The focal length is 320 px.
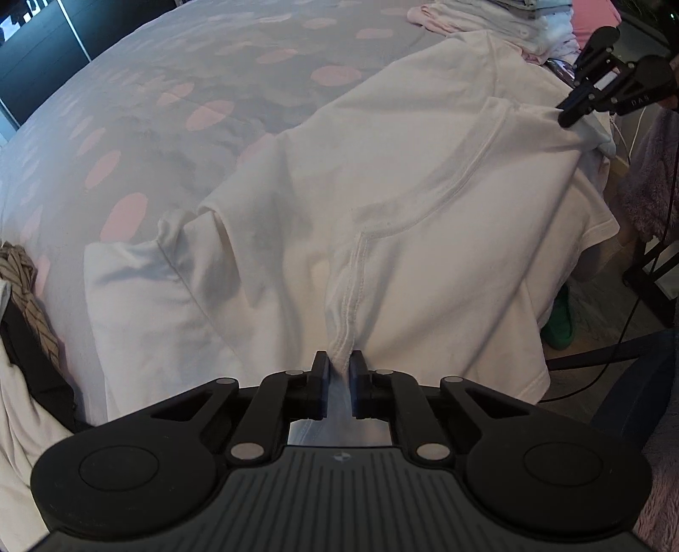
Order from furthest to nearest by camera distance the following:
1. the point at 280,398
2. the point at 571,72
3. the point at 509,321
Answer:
1. the point at 571,72
2. the point at 509,321
3. the point at 280,398

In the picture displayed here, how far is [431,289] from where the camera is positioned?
0.166 m

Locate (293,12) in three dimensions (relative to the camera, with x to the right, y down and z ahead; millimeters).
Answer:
(-106, -594, 512)

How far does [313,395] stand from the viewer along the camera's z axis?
8.6 centimetres

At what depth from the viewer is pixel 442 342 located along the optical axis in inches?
6.15

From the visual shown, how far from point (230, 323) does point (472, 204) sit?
164mm

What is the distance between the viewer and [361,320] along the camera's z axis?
15.6 cm

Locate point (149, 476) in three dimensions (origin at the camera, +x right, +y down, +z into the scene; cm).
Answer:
(-3.5, 3.6, 4.2)

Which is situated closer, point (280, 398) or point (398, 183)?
point (280, 398)

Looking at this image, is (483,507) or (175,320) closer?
(483,507)

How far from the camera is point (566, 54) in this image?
36.8cm

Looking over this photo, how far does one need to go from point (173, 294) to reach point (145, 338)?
29mm

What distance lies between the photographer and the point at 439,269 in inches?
6.77

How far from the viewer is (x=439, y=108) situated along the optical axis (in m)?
0.262

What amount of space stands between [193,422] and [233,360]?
83 millimetres

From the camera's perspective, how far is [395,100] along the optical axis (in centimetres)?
26.6

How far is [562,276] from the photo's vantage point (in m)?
0.223

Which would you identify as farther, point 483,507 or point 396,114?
point 396,114

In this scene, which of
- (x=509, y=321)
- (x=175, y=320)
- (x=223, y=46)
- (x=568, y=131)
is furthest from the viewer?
(x=223, y=46)

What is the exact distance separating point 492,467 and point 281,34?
639 mm

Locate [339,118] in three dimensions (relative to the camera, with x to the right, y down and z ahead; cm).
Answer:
(-0.1, -14.7, 26.3)

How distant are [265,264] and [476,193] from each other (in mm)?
145

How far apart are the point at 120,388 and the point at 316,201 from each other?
0.570ft
